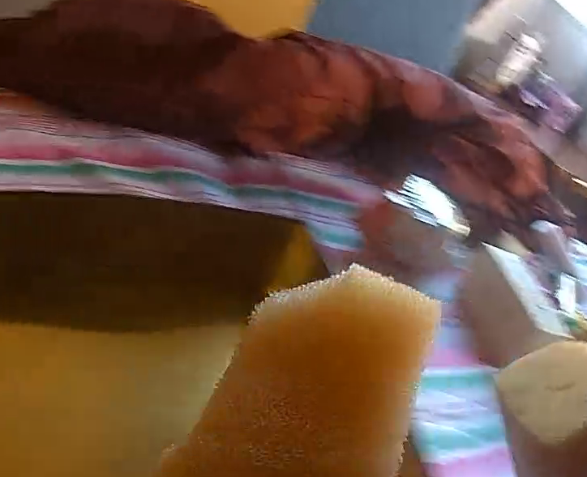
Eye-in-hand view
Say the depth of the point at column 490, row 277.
39.5 cm.
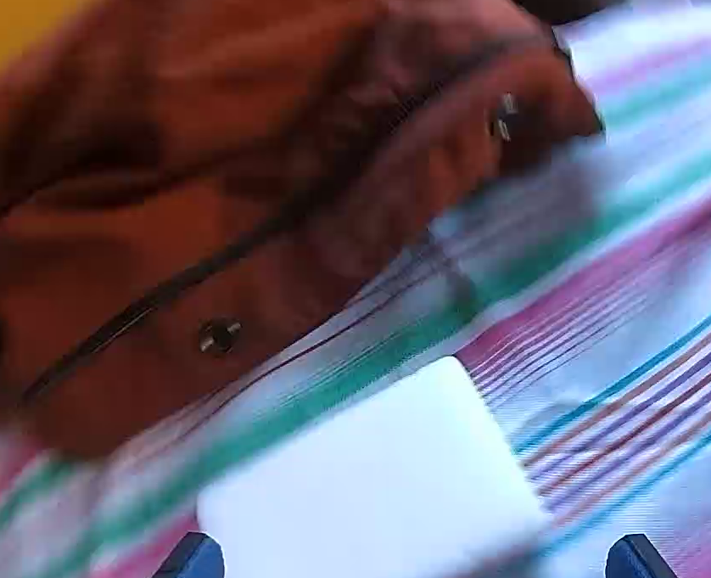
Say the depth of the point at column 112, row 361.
18.3 cm.
